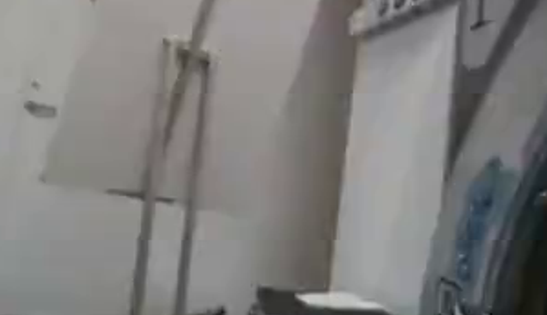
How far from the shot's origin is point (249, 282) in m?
2.80

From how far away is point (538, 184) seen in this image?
0.27 m

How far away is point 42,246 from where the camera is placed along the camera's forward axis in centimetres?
270.0

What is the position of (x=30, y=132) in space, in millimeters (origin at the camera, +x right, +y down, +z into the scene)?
(-1073, -107, 2717)

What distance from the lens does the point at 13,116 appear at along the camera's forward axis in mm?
2703

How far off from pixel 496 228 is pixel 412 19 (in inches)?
68.44

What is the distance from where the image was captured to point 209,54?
1.38 meters

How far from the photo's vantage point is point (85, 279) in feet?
9.01

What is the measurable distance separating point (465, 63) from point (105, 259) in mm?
2608

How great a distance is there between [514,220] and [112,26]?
3.668 ft

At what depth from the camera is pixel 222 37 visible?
138.5 cm

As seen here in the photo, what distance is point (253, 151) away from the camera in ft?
4.90

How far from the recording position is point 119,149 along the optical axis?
4.309 feet

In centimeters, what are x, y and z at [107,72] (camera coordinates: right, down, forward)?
(-34.3, -17.5, 126.7)

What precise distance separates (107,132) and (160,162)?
13.4 cm

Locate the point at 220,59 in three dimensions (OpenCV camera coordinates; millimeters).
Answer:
(-120, -225, 1398)

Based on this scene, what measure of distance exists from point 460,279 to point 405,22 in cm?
177.0

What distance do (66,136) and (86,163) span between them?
71mm
